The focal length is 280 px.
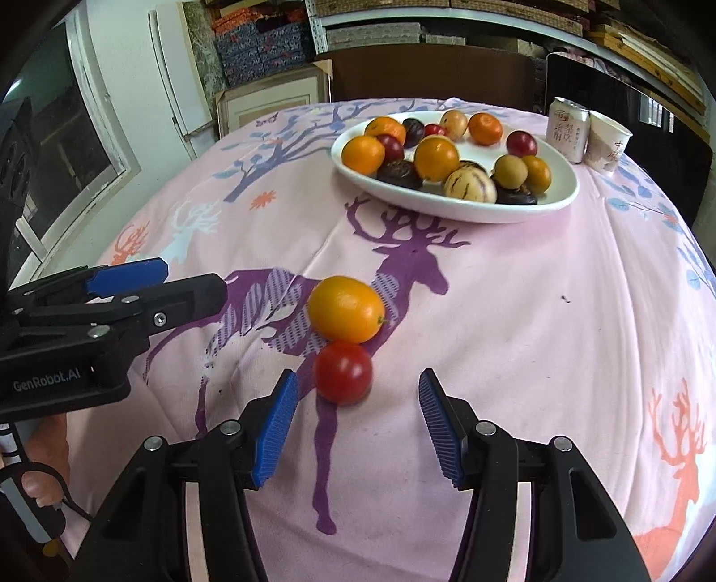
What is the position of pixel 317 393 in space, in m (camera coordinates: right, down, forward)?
(-0.022, 0.047, 0.141)

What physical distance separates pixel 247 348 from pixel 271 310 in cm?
3.1

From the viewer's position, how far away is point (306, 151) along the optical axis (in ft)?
1.07

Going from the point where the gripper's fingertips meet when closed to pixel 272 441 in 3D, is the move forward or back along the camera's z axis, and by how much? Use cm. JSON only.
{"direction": "back", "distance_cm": 4.8}

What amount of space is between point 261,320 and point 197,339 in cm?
5.3

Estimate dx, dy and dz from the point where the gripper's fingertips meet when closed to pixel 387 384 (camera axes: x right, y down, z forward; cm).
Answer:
(1.3, 0.4, 0.9)

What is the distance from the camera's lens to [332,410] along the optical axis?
5.28 inches

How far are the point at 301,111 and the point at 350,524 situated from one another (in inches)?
25.76

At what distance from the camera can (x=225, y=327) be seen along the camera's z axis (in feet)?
0.57

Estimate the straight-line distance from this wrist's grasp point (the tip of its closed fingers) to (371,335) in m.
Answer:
0.03

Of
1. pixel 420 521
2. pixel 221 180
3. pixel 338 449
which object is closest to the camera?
pixel 420 521

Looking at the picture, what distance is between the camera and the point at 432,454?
11.4 cm

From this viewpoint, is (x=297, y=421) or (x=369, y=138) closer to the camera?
(x=297, y=421)

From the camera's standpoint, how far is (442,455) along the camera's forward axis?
0.08 metres

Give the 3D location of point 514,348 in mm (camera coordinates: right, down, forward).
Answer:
(88, 25, 138)

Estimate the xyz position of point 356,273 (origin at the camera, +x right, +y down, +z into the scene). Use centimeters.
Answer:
(-0.2, -2.2, 18.5)

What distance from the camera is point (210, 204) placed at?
0.28 m

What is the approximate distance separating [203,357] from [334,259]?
11.5 centimetres

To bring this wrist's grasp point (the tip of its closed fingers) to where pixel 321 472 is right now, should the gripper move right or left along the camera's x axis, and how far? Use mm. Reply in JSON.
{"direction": "left", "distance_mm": 19}

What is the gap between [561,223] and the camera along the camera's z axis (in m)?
0.19

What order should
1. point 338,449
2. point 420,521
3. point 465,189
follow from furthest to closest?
point 465,189
point 338,449
point 420,521

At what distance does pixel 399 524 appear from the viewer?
95 millimetres

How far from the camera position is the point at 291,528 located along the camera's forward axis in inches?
3.83

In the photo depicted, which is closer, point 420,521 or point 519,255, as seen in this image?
point 420,521

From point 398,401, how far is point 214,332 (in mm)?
130

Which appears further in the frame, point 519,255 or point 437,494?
point 519,255

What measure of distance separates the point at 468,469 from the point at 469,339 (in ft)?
0.30
